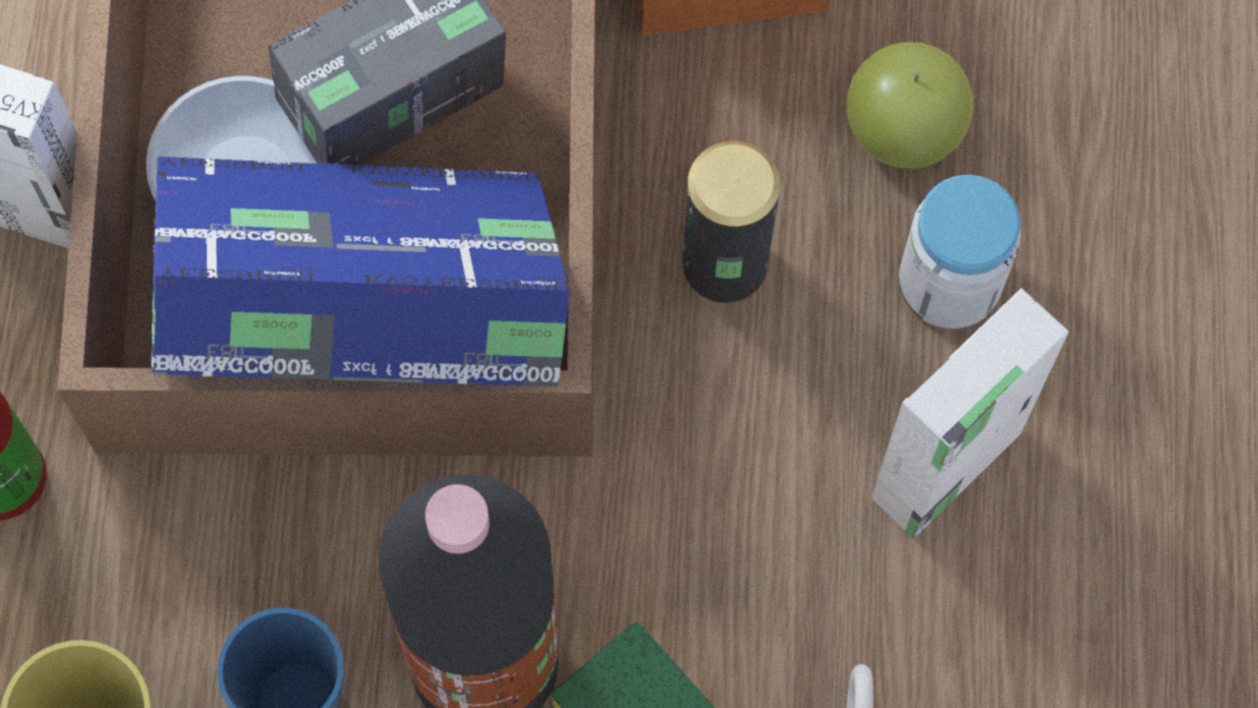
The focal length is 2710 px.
From this vantage point, how far off is the bottle near 472,594? Use a full sentence.
Seen from the camera, the bottle near 472,594 lies at a depth of 4.4 ft.
What's the depth of the spot at 1003,285 in this frame? Use a full sentence.
The spot at 1003,285 appears at a camera distance of 5.4 ft.
Checking: how far is the spot at 398,385 from my camera right now? Use a full sentence.
The spot at 398,385 has a depth from the camera of 5.0 ft.
Estimate, in the real 3D scene, the distance from the spot at 36,586 to the spot at 1003,285. Use a full sentence.
distance from the spot at 36,586 to the spot at 1003,285 is roughly 2.0 ft
How far is the box near 384,72 from where the picture was taken? Use a full sentence.
The distance between the lens and the box near 384,72 is 5.2 ft.
